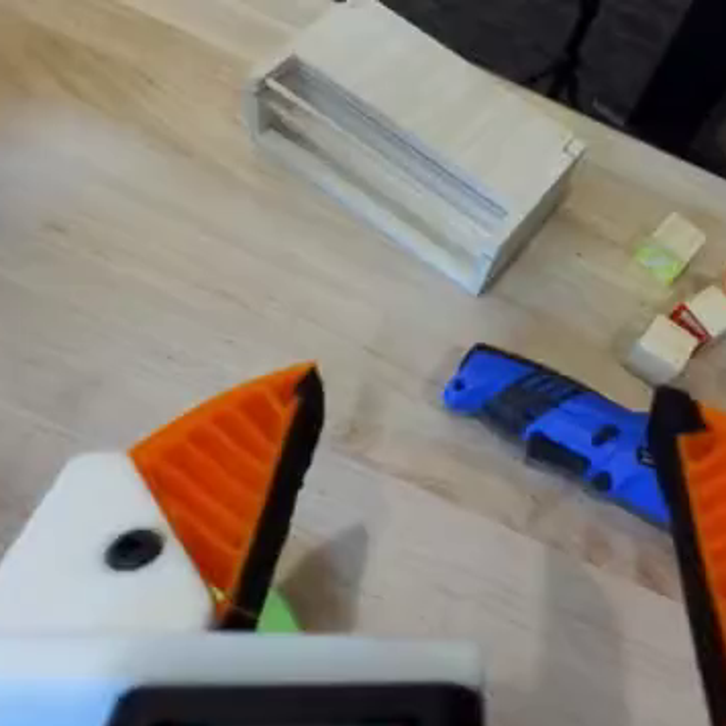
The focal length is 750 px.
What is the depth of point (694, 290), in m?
0.51
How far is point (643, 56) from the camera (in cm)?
195.4
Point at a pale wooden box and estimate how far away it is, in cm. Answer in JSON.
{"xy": [408, 133], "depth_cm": 44.9}
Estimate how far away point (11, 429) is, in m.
0.38
